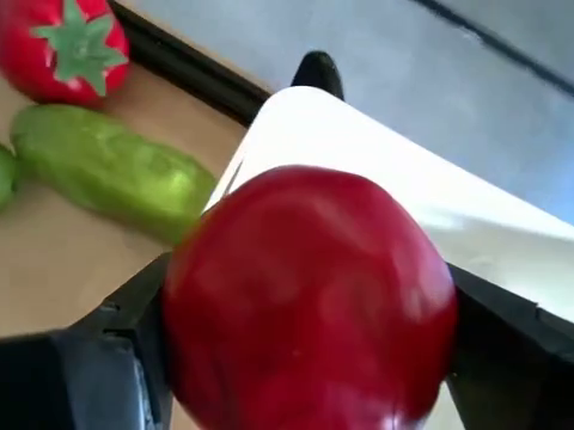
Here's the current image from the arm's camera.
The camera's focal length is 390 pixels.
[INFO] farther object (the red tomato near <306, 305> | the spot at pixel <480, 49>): the spot at pixel <480, 49>
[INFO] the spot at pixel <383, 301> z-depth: 70 mm
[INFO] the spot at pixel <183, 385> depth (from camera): 77 mm
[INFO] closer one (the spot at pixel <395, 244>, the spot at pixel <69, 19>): the spot at pixel <395, 244>
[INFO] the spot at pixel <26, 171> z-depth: 198 mm
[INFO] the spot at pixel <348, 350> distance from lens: 68 mm
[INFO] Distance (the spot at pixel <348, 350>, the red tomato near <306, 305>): 11 mm
